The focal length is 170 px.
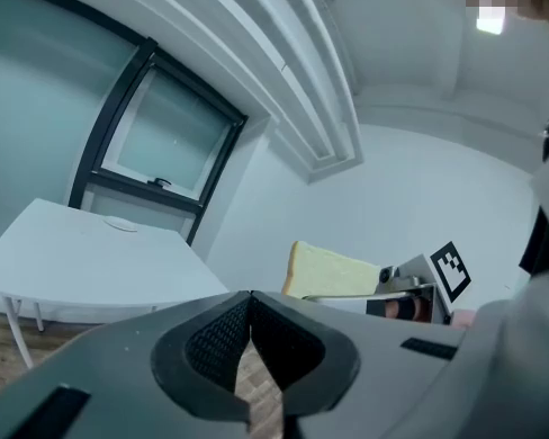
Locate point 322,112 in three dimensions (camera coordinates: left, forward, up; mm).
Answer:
(-400, 1188, 833)

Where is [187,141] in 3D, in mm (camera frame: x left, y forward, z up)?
(626, 1056, 573)

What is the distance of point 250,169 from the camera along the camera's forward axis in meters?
1.181

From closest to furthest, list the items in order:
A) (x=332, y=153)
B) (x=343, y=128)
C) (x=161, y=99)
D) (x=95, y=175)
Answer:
1. (x=95, y=175)
2. (x=161, y=99)
3. (x=343, y=128)
4. (x=332, y=153)

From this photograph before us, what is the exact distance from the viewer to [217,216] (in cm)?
120.8

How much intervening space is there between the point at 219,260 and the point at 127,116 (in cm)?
122.4

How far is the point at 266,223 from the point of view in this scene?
163.4cm

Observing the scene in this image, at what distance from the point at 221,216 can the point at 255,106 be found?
86.7 centimetres

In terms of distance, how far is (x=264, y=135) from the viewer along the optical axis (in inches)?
46.15

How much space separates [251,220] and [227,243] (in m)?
0.293

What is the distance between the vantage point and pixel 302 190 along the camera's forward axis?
6.437 feet

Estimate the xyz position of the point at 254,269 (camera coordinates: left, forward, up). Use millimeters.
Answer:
(200, 1773, -535)

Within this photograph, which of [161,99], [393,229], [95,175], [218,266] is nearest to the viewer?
[95,175]

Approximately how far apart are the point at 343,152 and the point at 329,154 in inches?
9.43

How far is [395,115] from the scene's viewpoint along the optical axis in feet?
5.191

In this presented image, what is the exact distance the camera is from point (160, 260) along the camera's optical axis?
0.598 m

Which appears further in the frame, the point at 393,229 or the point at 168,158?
the point at 393,229

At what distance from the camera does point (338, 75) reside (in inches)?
30.93

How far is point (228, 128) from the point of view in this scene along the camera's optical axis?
4.152 feet

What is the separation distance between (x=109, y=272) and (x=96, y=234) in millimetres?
242

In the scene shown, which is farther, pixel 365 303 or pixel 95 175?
pixel 95 175

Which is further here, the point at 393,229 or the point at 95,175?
the point at 393,229

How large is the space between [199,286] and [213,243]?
0.614m
